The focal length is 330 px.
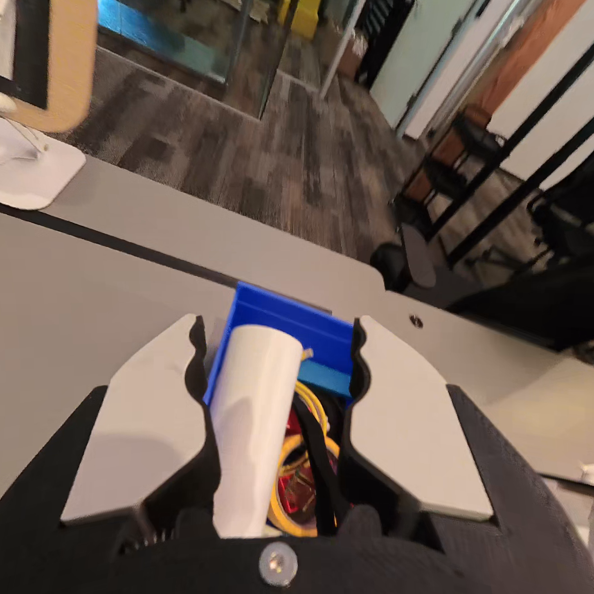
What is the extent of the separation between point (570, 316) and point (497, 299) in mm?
207

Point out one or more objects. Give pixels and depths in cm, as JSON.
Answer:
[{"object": "black strap", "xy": [319, 460], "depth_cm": 29.4}, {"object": "blue bin", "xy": [314, 324], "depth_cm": 39.5}, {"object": "white cylinder", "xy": [255, 417], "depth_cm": 26.3}, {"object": "grey table", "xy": [17, 303], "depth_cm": 34.4}]

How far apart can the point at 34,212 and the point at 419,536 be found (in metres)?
0.543

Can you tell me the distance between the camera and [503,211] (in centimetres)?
217.8

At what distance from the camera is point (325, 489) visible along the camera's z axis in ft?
0.906

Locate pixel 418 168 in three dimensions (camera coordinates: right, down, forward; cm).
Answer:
(85.2, -89.2, 250.5)

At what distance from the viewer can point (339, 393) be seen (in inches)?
16.66

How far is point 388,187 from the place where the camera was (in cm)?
290.1

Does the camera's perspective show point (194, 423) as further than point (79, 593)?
Yes

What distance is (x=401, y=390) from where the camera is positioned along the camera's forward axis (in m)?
0.087

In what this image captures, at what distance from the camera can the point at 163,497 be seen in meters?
0.059

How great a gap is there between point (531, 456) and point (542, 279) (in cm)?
36.5

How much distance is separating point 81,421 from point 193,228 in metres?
0.496

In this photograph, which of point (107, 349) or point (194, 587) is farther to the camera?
point (107, 349)

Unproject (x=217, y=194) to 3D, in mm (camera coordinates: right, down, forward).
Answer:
(-444, -548, 1854)

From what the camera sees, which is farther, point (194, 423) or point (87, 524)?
point (194, 423)

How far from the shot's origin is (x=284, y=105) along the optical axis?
3089mm

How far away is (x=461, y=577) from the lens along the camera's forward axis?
0.045 m
